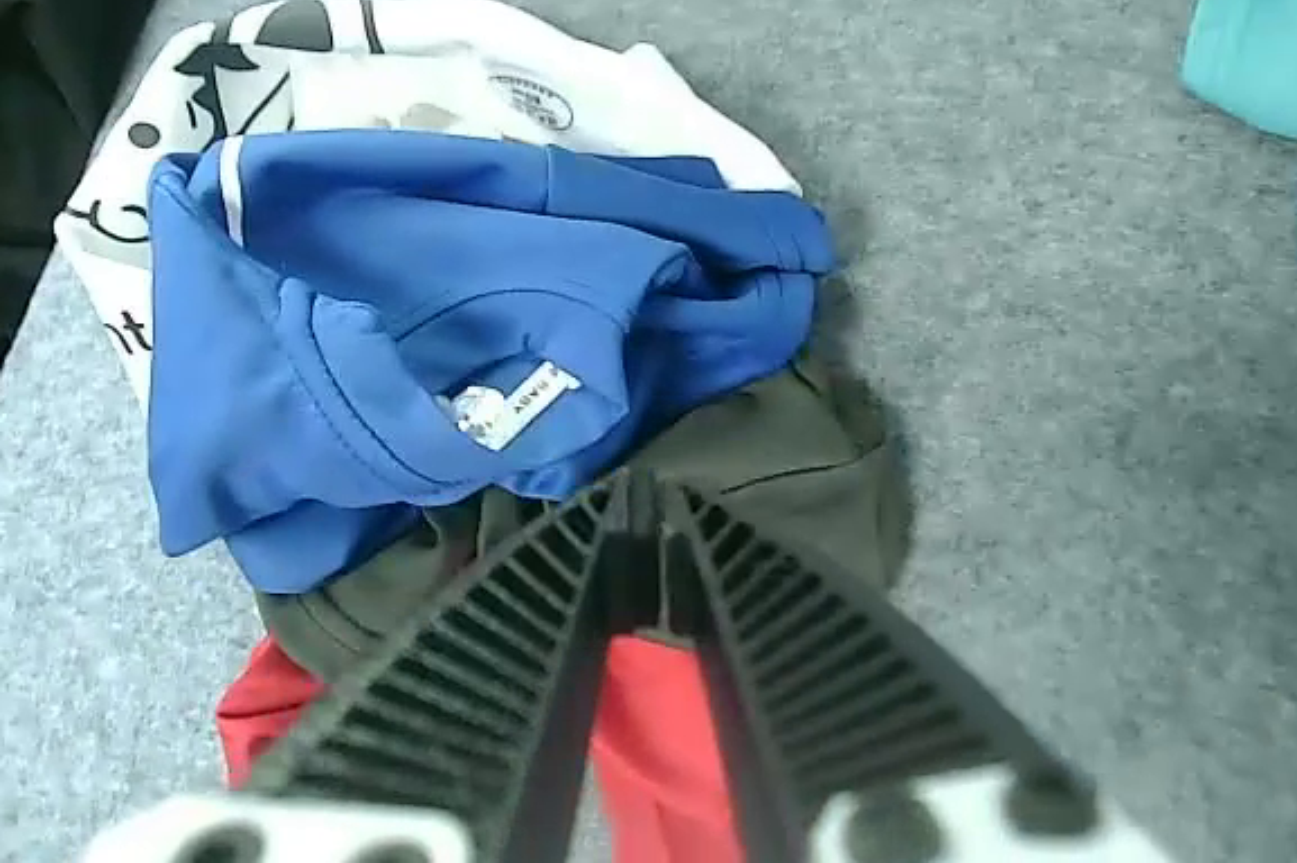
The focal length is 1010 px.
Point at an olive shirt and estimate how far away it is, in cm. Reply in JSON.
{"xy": [776, 470], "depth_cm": 30.1}
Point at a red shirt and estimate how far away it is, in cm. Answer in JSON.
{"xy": [655, 738], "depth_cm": 28.3}
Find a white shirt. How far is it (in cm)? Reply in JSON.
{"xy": [430, 68], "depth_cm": 32.9}
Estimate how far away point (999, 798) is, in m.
0.077
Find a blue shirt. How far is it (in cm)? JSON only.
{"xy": [452, 326], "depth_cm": 28.8}
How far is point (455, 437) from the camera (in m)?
0.258
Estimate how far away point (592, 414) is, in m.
0.278
